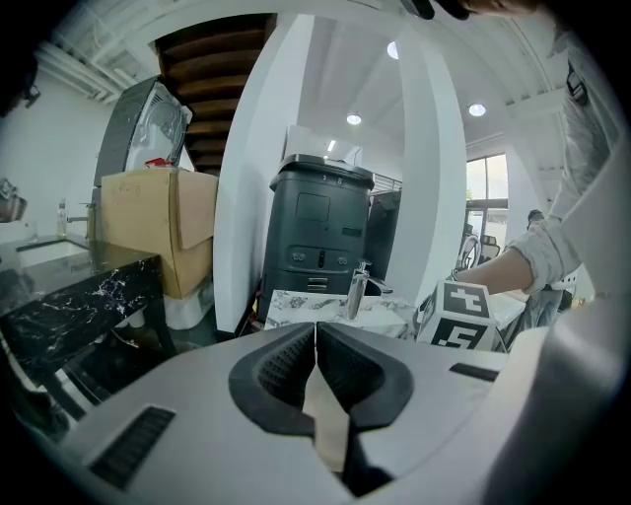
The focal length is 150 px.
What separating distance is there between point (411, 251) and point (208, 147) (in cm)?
269.6

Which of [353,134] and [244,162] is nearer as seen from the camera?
[244,162]

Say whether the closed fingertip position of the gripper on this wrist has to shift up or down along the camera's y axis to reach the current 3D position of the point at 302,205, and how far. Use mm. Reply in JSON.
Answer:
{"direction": "up", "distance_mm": 268}

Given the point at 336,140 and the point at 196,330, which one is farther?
the point at 336,140

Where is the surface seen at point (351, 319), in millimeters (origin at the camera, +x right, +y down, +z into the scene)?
(105, 203, 402)

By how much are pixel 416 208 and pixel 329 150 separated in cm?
465.7

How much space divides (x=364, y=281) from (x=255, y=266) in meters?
0.89

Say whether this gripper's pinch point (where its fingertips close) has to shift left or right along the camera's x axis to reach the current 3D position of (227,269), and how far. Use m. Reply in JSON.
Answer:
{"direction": "left", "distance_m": 0.417}

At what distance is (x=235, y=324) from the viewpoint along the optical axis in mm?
706

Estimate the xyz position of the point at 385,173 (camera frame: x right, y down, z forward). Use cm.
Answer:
(242.7, -265.7, 458.5)

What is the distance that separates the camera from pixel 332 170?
67.7cm

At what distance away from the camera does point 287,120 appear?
4.835 ft

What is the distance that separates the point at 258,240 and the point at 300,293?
768mm

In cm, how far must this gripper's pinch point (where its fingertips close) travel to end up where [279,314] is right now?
24.7

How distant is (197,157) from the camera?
5.911 ft

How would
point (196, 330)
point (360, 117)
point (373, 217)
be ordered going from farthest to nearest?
point (360, 117)
point (373, 217)
point (196, 330)

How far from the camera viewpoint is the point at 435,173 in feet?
1.58

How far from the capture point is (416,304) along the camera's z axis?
1.778 ft

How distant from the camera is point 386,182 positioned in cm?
501.0

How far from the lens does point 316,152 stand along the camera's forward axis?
426.6cm

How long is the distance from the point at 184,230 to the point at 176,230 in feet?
0.09

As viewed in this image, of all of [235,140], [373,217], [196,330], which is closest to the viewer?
[235,140]

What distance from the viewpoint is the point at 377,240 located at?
3.459 ft

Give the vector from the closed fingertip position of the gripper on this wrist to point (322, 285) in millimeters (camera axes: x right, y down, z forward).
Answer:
(33, 143, 680)

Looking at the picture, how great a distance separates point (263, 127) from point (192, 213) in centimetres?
66.1

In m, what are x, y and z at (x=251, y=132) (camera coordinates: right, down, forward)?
(-0.300, -0.554, 0.569)

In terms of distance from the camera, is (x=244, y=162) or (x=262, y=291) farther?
(x=262, y=291)
